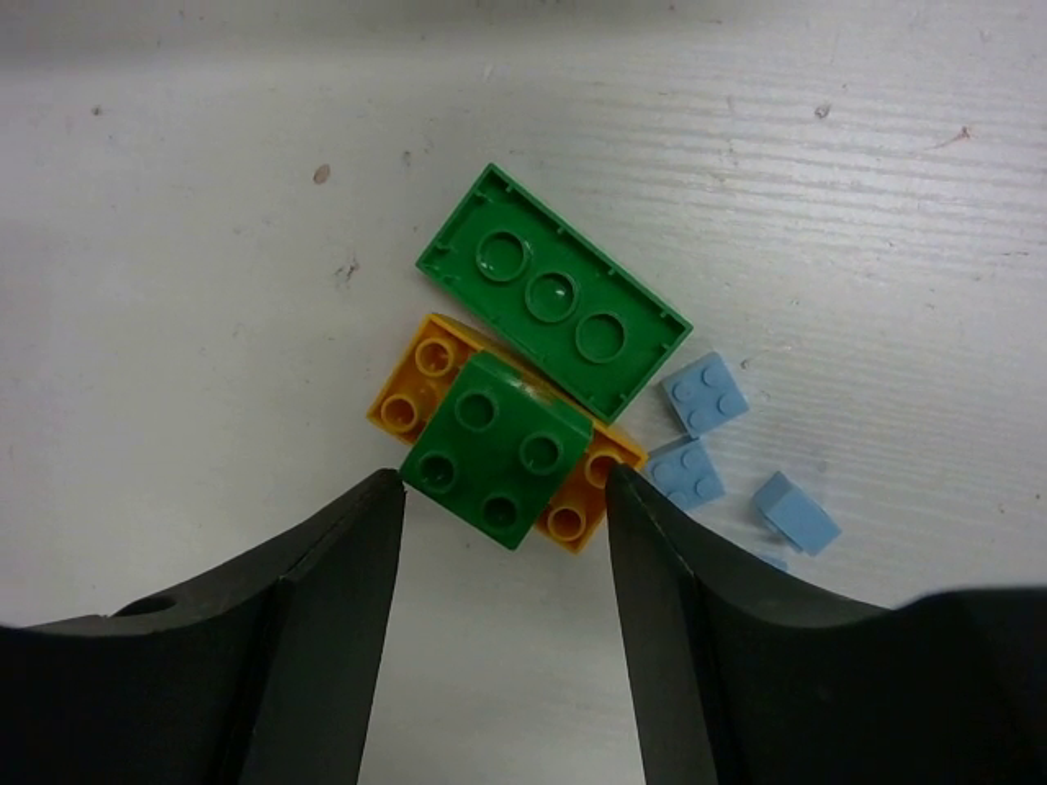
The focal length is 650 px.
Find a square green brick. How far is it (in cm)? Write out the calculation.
Pixel: (494, 447)
Edges: (456, 514), (535, 393)
Apparent size = √((535 - 456)² + (514 - 393)²) = 145 px
Actual size ≈ 3.2 cm
Depth = focal length × actual size / apparent size = 650 × 3.2 / 145 = 14.3 cm
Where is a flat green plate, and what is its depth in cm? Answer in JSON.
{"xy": [552, 298], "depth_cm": 16.1}
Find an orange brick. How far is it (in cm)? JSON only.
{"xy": [422, 370], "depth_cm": 15.6}
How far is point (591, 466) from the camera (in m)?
0.16
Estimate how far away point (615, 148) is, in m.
0.16
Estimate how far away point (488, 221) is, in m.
0.16
